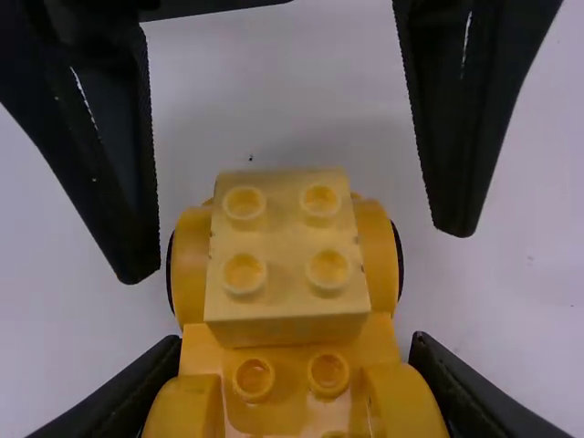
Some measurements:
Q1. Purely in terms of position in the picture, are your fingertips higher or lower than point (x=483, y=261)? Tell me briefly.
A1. In the picture, the fingertips appear lower than point (x=483, y=261).

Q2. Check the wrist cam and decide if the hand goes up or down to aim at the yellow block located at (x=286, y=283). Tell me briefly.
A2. That's a move up.

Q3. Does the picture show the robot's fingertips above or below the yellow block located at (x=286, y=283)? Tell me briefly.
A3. In the picture, the robot's fingertips are below the yellow block located at (x=286, y=283).

